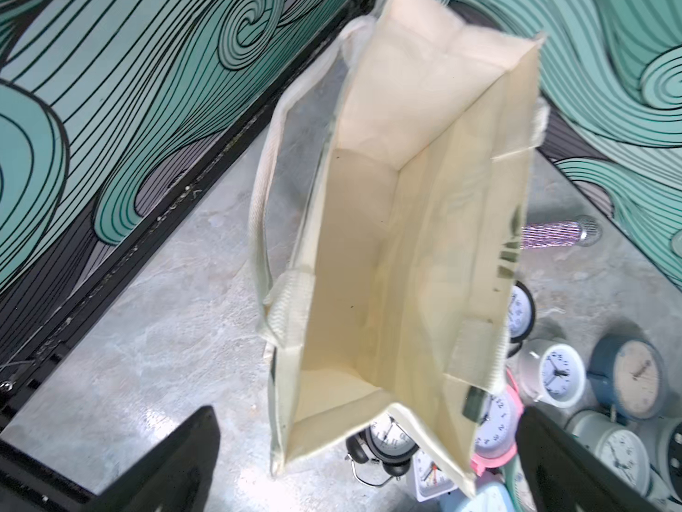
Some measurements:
Q1. Is the right half of the image free of the glittery microphone near x=566, y=232?
Options: yes | no
A1. no

Q2. Trimming the image from the bottom edge upward, which of the glittery microphone near x=566, y=232 or the alarm clock near x=628, y=371 stays visible longer?
Options: the alarm clock | the glittery microphone
A2. the glittery microphone

Q3. If the glittery microphone near x=566, y=232 is the target, which direction of camera turn would correct the aim, right or left?
Options: right | left
A3. right

